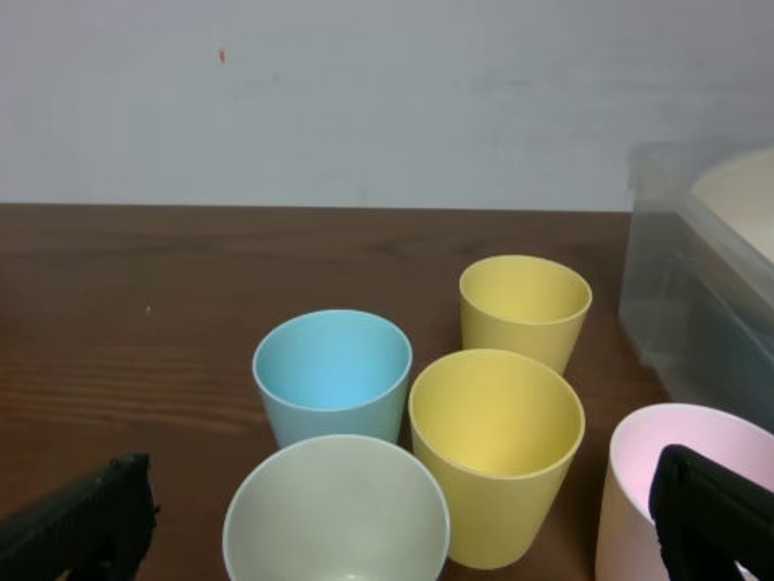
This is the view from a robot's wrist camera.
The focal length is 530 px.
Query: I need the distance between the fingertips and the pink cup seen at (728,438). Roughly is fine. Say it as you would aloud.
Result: nineteen centimetres
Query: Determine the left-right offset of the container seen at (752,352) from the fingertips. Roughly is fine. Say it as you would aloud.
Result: seventeen centimetres to the right
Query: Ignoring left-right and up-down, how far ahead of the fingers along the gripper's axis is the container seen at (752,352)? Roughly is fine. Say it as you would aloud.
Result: fourteen centimetres
